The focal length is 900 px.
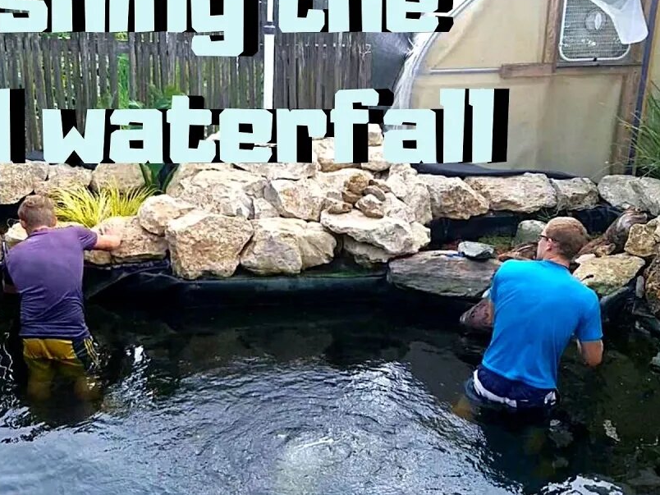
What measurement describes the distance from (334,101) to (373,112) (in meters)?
0.37

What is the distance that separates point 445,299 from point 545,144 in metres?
2.29

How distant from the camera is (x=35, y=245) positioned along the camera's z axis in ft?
14.8

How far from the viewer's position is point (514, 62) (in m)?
7.14

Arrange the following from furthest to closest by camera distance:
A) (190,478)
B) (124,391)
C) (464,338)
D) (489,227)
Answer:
(489,227) > (464,338) > (124,391) > (190,478)

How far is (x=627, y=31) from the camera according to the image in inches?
279

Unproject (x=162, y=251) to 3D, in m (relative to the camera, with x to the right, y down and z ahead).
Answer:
(-1.08, 0.03, 5.77)

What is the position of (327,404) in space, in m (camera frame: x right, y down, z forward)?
(-0.01, 0.79, 4.56)

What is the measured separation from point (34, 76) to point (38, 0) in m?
0.68

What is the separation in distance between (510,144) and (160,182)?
284cm

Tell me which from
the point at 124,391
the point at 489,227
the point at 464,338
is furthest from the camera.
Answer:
the point at 489,227

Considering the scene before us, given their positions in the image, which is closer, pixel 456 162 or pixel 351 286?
pixel 351 286

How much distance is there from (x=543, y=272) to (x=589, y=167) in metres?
3.86

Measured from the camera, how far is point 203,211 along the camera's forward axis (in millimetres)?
5931

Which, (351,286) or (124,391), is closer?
(124,391)

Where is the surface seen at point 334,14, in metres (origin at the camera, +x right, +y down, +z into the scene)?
(0.04, -1.87, 7.25)

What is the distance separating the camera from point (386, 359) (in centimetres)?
519

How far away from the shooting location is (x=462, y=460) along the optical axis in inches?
160

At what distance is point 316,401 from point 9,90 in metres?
3.94

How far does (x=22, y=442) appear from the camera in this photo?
4.03m

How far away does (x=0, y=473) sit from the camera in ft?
12.4

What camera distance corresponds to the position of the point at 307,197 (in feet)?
20.3

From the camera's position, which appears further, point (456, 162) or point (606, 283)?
point (456, 162)
